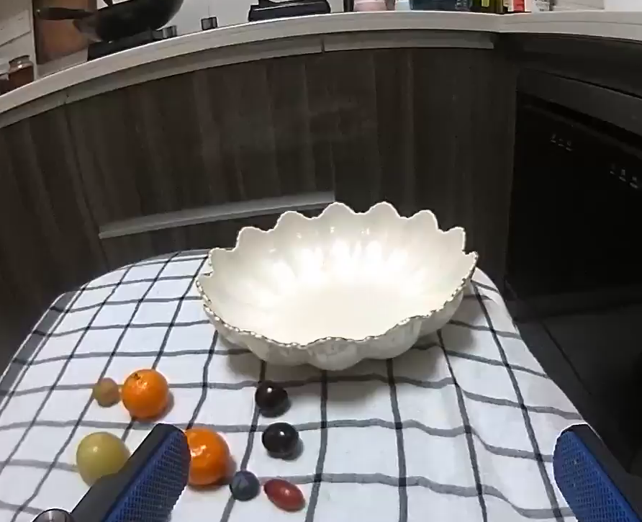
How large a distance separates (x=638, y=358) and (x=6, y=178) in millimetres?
1376

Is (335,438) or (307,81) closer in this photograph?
(335,438)

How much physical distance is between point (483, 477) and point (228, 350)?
0.284 metres

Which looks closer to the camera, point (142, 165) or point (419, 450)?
point (419, 450)

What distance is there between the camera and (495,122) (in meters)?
0.900

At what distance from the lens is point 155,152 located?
36.24 inches

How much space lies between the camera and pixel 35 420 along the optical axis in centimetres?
36.5

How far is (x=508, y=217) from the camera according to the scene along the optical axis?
3.304 feet

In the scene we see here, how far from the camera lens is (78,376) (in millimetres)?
423

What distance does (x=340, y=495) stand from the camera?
0.911ft

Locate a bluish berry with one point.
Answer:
[244,484]

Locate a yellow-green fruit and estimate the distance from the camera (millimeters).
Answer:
[101, 456], 283 millimeters

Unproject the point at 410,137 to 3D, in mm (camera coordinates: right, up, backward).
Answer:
(188, 267, -919)

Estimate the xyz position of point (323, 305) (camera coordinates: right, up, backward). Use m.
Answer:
(0.003, -0.049, -0.492)

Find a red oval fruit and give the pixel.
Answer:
(283, 494)

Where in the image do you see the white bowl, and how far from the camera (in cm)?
[337,296], 50.5 cm

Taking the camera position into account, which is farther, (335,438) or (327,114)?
(327,114)

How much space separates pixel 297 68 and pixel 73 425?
2.473 ft

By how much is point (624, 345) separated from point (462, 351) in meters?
0.365

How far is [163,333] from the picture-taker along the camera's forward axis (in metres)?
0.483

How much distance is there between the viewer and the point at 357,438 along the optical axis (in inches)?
12.69
